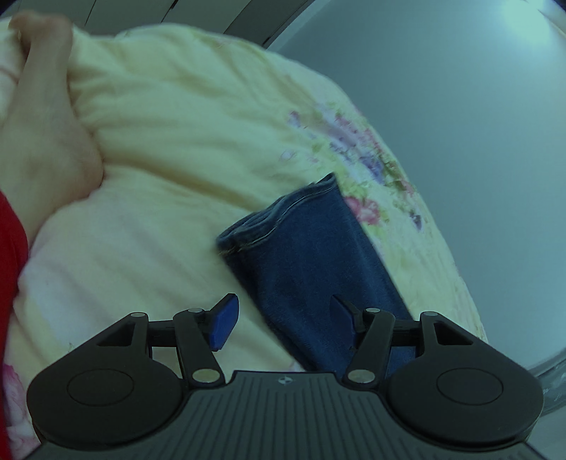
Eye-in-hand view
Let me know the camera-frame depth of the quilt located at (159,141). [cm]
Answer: approx. 17.9 cm
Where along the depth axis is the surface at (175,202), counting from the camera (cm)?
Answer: approx. 17.0 cm
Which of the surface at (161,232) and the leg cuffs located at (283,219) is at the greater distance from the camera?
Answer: the leg cuffs located at (283,219)
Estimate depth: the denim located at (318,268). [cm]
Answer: approx. 23.3 cm
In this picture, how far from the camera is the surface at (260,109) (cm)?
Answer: approx. 30.5 cm
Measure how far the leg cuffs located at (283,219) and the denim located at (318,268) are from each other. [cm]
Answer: approx. 6.1 cm
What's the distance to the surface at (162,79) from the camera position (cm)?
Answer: approx. 19.7 cm
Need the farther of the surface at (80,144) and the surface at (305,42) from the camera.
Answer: the surface at (305,42)
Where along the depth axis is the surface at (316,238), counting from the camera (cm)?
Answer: approx. 23.8 cm
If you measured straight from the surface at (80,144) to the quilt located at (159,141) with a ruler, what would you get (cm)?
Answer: approx. 6.5 cm
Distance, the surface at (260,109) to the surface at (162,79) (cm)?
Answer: approx. 13.8 cm
